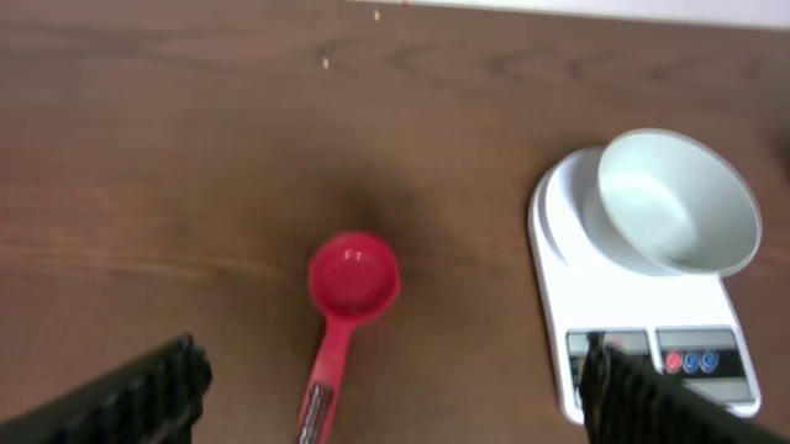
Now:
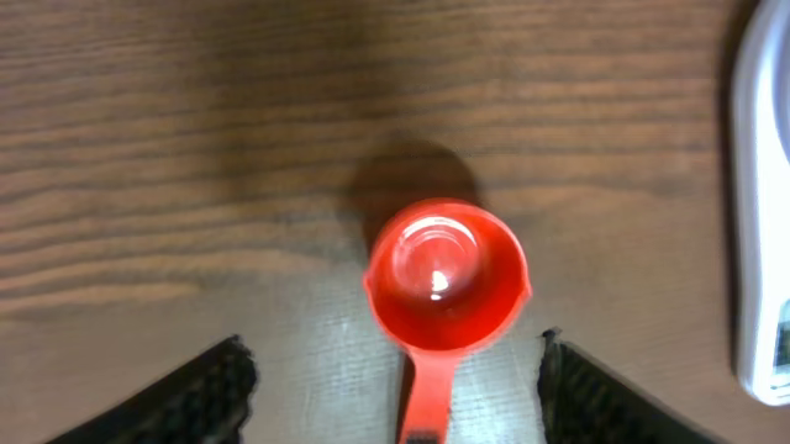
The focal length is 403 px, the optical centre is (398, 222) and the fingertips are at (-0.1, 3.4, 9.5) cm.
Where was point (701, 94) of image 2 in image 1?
[515, 224]
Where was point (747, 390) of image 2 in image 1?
[564, 412]
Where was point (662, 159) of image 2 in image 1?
[495, 253]
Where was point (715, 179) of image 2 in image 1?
[527, 267]
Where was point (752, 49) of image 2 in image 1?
[531, 202]
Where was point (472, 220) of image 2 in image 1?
[375, 252]
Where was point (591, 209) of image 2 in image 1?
[454, 274]
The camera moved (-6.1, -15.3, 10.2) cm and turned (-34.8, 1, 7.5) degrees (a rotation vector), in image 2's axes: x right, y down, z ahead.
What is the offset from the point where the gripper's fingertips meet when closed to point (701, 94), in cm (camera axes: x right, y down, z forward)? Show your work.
Match in image 1: (515, 224)
Lens distortion: small
Corrected for the turn = (515, 224) rotated by (34.8, -1, -7.5) degrees = (513, -74)
Disparity in x = 513 - 701 = -188 px
Pixels from centre = 513 - 398 = 115 px
Depth = (focal length · move right - pixels from centre · move ahead) / disparity = (403 · (-6.1) - 115 · 10.2) / (-188) = (-2458.3 - 1173) / (-188) = -3631.3 / (-188) = 19.3 cm
Right of the camera ≈ 14.8 cm
Down from the camera ≈ -6.3 cm
From the fingertips = (right, down, depth) - fingertips = (14.8, -6.3, 19.3) - (-0.1, 3.4, 9.5) = (14.9, -9.7, 9.8) cm
Would the fingertips close on that exact spot? no
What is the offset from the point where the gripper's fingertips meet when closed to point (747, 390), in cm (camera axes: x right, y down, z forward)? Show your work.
Match in image 1: (564, 412)
Lens distortion: small
Corrected for the turn = (564, 412) rotated by (34.8, -1, -7.5) degrees = (550, 134)
Disparity in y = 134 - 390 = -256 px
Pixels from centre = 134 - 222 = -88 px
Depth = (focal length · move down - pixels from centre · move ahead) / disparity = (403 · (-15.3) - (-88) · 10.2) / (-256) = (-6165.9 - (-897.6)) / (-256) = -5268.3 / (-256) = 20.6 cm
Right of the camera ≈ 18.1 cm
Down from the camera ≈ 8.7 cm
From the fingertips = (right, down, depth) - fingertips = (18.1, 8.7, 20.6) - (-0.1, 3.4, 9.5) = (18.2, 5.3, 11.1) cm
Would the fingertips close on that exact spot? no
